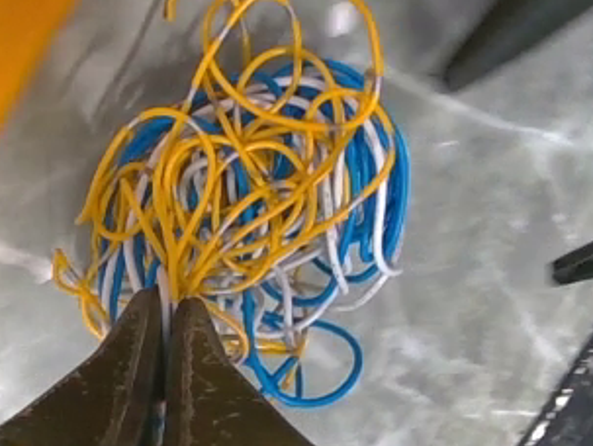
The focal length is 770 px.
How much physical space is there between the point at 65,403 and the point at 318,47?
121 millimetres

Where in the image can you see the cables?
(247, 208)

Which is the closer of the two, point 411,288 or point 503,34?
point 503,34

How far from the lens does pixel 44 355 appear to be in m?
0.186

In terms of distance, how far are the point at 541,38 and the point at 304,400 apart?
11.2 cm

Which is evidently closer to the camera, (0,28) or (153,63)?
(0,28)

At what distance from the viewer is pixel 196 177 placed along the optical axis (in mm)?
168

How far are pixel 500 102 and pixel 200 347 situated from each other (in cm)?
13.2

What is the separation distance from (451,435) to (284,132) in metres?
0.132

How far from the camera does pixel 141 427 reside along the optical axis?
83 millimetres

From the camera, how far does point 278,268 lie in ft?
0.589

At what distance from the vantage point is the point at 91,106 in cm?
16.9

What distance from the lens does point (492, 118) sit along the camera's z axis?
0.702 feet

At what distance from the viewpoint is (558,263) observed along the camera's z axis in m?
0.155

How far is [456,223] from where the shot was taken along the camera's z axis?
22.2 centimetres

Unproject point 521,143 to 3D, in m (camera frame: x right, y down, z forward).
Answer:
(0.062, -0.022, 0.221)

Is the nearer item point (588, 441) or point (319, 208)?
point (319, 208)

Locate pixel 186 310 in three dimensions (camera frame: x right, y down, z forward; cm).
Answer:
(-1.9, 1.5, 13.2)
